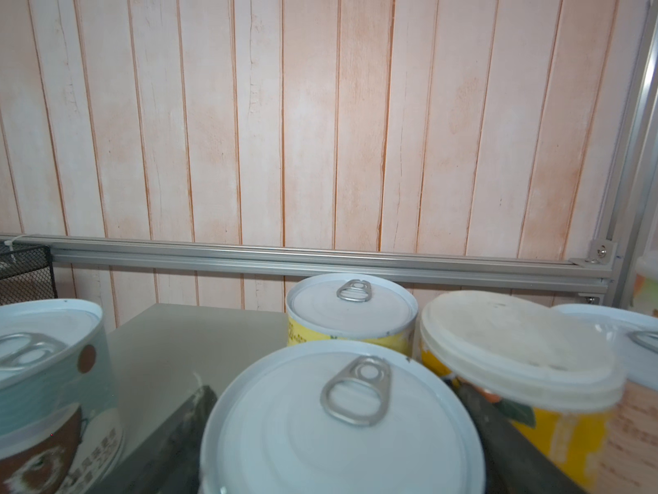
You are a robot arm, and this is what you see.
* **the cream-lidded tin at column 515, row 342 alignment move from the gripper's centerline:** right: 6.6 cm, then up: 1.3 cm
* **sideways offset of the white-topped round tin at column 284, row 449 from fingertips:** left: 1.2 cm
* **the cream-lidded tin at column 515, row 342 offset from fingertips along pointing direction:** 1.0 cm
